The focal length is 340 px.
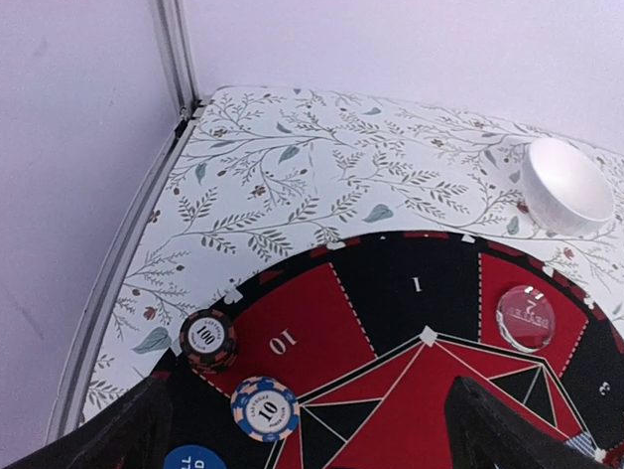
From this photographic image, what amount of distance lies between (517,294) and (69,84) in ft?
1.426

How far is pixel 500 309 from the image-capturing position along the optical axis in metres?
0.251

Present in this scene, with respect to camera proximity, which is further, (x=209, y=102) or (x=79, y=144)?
(x=209, y=102)

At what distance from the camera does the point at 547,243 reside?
30.0 centimetres

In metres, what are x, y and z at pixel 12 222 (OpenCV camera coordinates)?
(-0.228, -0.008, 0.187)

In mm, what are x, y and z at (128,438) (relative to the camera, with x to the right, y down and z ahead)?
(-47, 53, 67)

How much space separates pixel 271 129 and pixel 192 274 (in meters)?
0.199

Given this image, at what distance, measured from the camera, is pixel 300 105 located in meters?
0.411

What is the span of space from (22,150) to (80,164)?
76mm

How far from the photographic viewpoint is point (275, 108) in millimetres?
406

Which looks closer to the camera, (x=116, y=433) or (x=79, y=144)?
(x=116, y=433)

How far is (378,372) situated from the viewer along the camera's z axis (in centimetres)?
22.8

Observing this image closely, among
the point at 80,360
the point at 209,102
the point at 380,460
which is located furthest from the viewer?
the point at 209,102

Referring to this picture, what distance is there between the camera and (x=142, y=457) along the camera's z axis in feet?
0.248

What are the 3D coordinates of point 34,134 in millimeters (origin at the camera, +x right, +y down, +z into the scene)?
(-220, -78, 198)

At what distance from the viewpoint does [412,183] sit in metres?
0.338

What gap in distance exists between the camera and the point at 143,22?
0.308 meters

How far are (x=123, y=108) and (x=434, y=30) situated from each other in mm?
374

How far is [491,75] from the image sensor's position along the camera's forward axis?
37.5 cm

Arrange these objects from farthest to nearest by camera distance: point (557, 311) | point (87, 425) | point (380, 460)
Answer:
point (557, 311), point (380, 460), point (87, 425)

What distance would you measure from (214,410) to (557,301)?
1.019ft

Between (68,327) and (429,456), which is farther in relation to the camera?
(68,327)

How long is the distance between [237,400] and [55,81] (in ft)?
0.943
